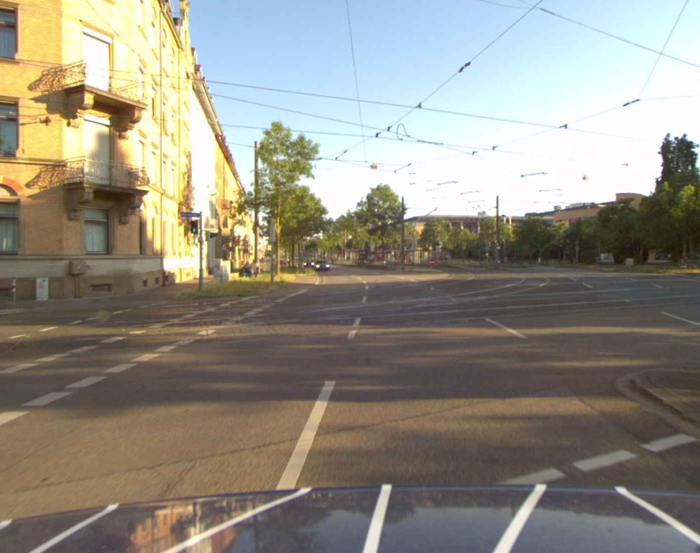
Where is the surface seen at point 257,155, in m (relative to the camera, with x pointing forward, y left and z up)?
(32.84, 6.35, 8.69)

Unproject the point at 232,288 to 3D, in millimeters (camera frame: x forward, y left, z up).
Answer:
(23382, 5685, -523)

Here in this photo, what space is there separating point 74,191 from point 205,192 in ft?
80.0

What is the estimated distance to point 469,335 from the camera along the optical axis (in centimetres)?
1011

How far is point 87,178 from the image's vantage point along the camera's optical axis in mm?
18545

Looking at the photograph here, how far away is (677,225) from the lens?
37691mm

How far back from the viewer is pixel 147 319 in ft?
43.2

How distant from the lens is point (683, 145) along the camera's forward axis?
1850 inches

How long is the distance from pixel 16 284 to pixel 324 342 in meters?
14.0

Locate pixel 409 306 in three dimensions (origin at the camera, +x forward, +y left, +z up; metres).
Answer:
(16.48, -2.25, -1.07)

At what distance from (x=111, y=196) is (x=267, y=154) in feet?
41.5

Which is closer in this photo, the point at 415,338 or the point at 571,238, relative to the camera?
the point at 415,338

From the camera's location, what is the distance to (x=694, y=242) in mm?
47171

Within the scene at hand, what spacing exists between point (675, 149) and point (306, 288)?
161 ft

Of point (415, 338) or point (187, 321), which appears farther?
point (187, 321)

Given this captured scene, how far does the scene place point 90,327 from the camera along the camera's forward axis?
12005mm

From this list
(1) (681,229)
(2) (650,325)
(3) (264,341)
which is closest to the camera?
(3) (264,341)

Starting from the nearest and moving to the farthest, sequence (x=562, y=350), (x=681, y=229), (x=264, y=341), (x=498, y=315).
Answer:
(x=562, y=350) < (x=264, y=341) < (x=498, y=315) < (x=681, y=229)

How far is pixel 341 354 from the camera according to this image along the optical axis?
7.94 meters

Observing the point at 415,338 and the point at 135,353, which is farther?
the point at 415,338

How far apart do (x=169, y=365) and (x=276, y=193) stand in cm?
2484

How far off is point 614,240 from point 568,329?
157 ft

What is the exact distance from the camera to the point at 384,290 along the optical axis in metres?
21.5
